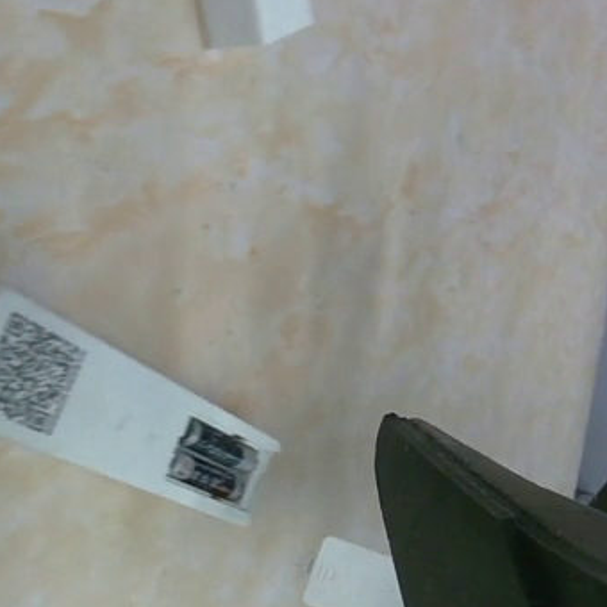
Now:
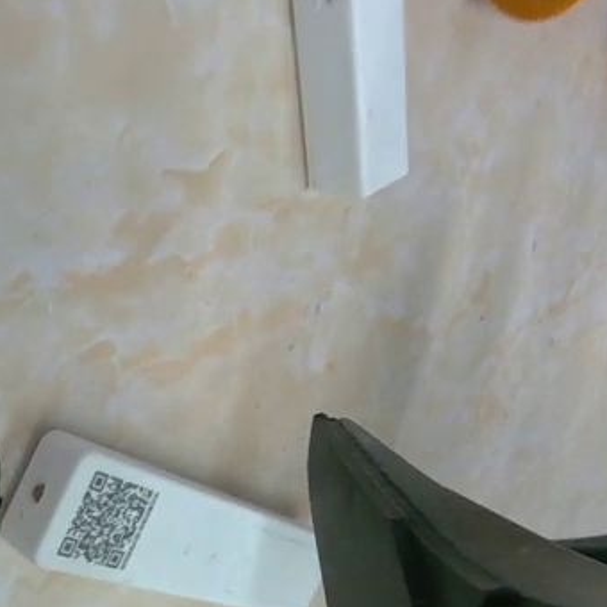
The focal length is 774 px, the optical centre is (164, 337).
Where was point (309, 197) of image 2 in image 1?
[210, 59]
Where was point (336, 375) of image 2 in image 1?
[261, 264]
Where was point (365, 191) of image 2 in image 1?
[266, 37]
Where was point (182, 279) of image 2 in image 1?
[74, 139]
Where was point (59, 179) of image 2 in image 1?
out of view
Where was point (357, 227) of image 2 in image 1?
[268, 99]
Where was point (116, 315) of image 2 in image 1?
[0, 173]
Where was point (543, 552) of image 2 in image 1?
on the gripper
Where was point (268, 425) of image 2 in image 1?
[191, 314]
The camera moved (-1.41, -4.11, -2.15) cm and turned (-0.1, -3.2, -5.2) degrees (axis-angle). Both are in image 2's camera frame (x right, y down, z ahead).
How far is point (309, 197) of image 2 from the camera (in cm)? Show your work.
Match in image 1: (210, 59)
Lens distortion: small
Corrected for the turn = (210, 59) rotated by (0.1, 3.2, 5.2) degrees = (279, 63)
Disparity in y = 63 - 197 = -134 px
Pixels from centre = 63 - 337 = -274 px
Depth = (focal length · move down - pixels from centre · move ahead) / disparity = (774 · (-4.11) - (-274) · (-2.15)) / (-134) = (-3181.14 - 589.1) / (-134) = -3770.24 / (-134) = 28.1 cm
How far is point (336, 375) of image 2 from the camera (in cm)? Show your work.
Match in image 1: (261, 264)
Lens distortion: small
Corrected for the turn = (261, 264) rotated by (0.1, 3.2, 5.2) degrees = (312, 273)
Disparity in y = 273 - 375 = -102 px
Pixels from centre = 273 - 337 = -64 px
Depth = (focal length · move down - pixels from centre · move ahead) / disparity = (774 · (-4.11) - (-64) · (-2.15)) / (-102) = (-3181.14 - 137.6) / (-102) = -3318.74 / (-102) = 32.5 cm
